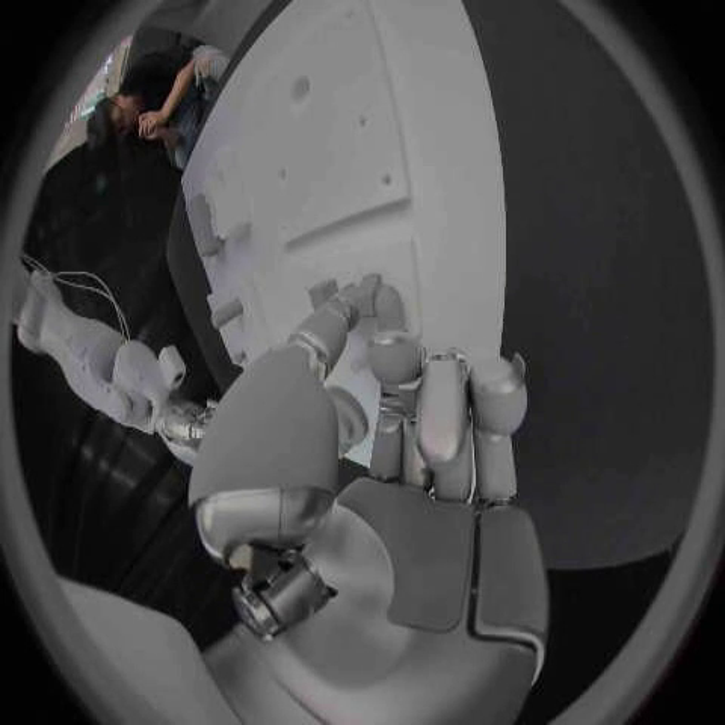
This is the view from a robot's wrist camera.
[request] Could you tell me how far apart the point at (x=472, y=174) and the board located at (x=408, y=135) really are? (in inches)
[reply] Just about 1.6 inches.
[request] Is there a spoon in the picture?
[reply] No, there is no spoon in view.
[request] How far into the scene is the board located at (x=408, y=135), counting from the camera? (in inches)
[reply] Around 3.5 inches.
[request] What's the camera depth reading for the point at (x=472, y=174)? (in inches)
[reply] Approximately 3.3 inches.
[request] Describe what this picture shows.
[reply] A fisheye view shows a grey robotic hand reaching toward a pale board with holes and raised parts, with another robot arm at the left and a person in the background.
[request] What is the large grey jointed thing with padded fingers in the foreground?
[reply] A robotic hand
